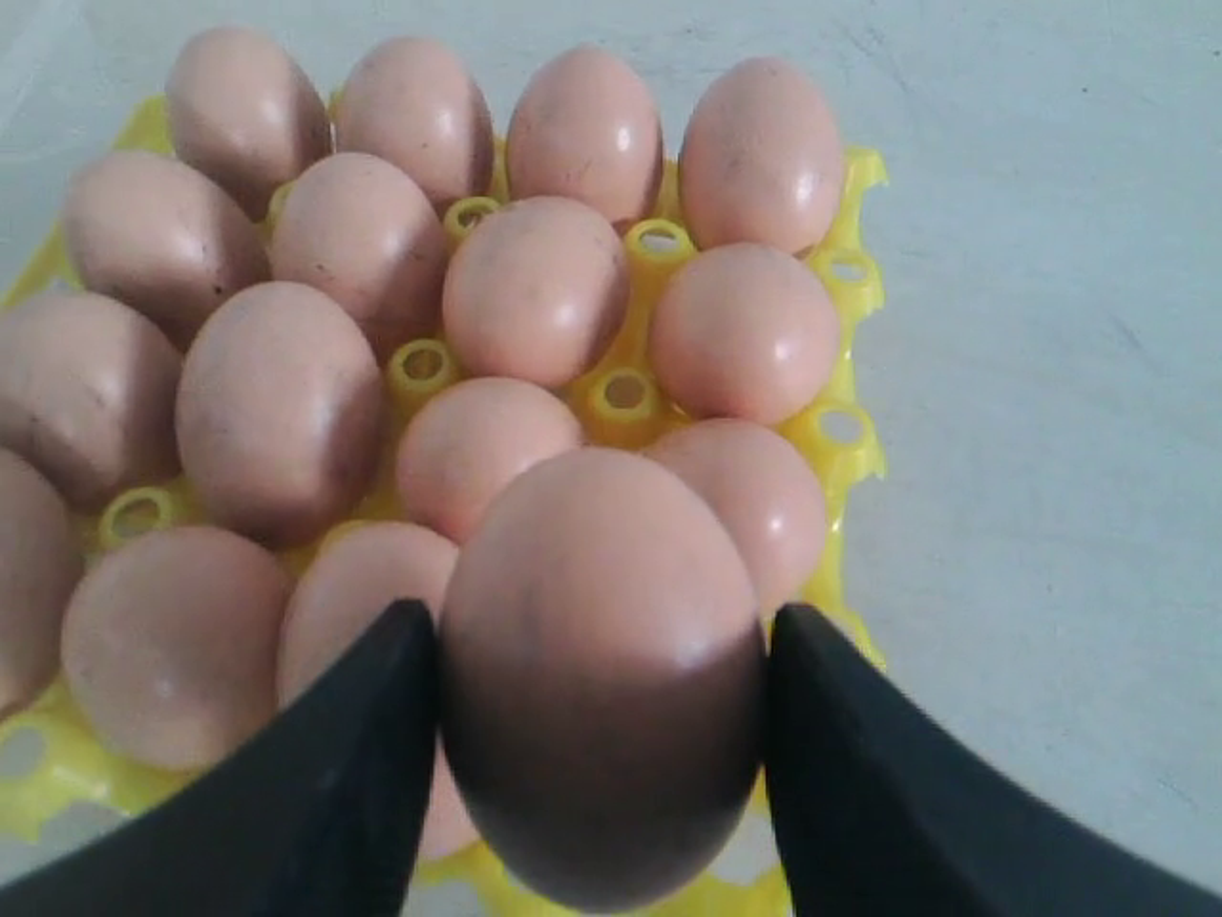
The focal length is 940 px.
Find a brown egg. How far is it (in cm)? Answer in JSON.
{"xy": [604, 635], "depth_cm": 9.6}
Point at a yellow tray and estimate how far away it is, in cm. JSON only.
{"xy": [621, 409], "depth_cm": 21.0}
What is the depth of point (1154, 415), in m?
0.259
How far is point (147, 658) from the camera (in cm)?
16.5
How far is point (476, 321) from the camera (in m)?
0.204
